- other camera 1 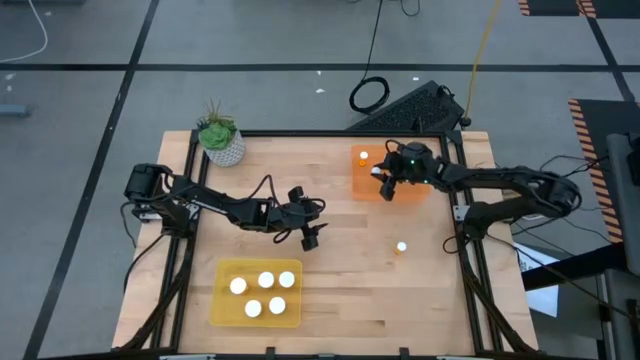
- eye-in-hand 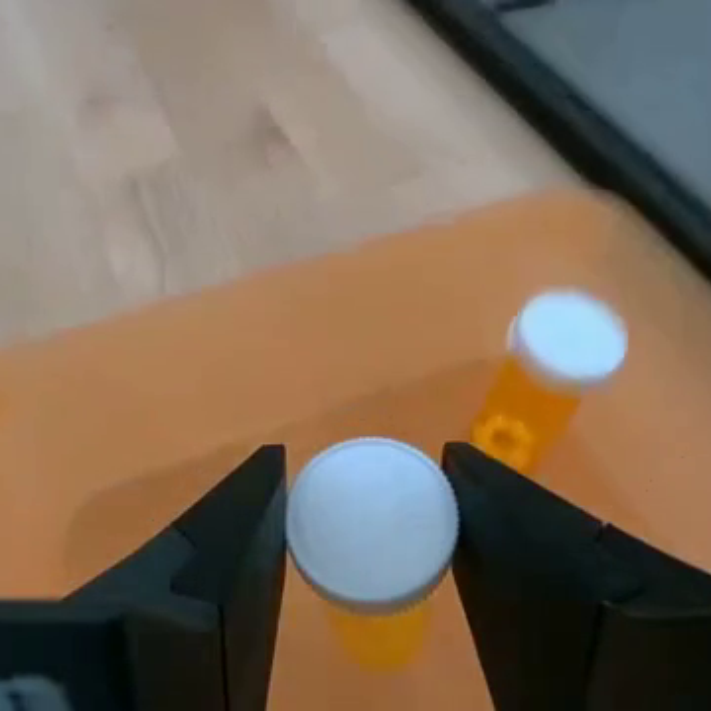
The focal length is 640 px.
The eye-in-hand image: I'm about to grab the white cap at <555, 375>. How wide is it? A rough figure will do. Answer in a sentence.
Edge to edge, the white cap at <555, 375> spans 1 inch.
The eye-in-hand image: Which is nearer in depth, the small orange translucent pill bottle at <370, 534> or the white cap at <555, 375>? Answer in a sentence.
When the small orange translucent pill bottle at <370, 534> and the white cap at <555, 375> are compared by distance to the camera, the closer is the small orange translucent pill bottle.
